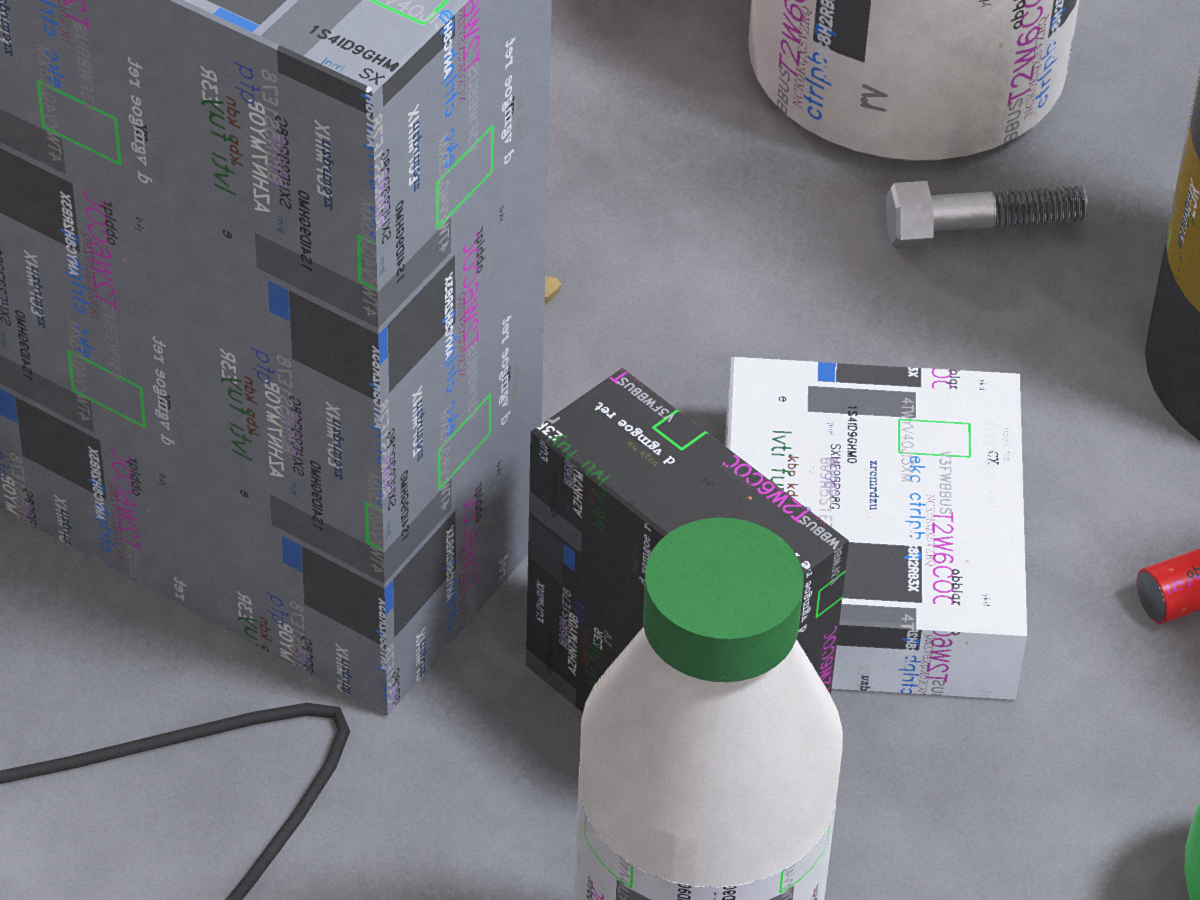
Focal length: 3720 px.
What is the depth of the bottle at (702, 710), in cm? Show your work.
Actual size ≈ 5.0 cm
Edges: (585, 706), (838, 716)
Size in pixels = √((838 − 585)² + (716 − 706)²) = 253 px
Distance = focal length × actual size ÷ size in pixels = 3720 × 5.0 ÷ 253 = 73.5 cm
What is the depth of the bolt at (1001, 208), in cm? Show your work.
Actual size ≈ 5.4 cm
Edges: (886, 216), (1087, 203)
Size in pixels = √((1087 − 886)² + (216 − 203)²) = 201 px
Distance = focal length × actual size ÷ size in pixels = 3720 × 5.4 ÷ 201 = 99.9 cm
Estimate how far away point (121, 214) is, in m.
0.807
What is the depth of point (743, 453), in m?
0.904
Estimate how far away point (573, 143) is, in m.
1.013
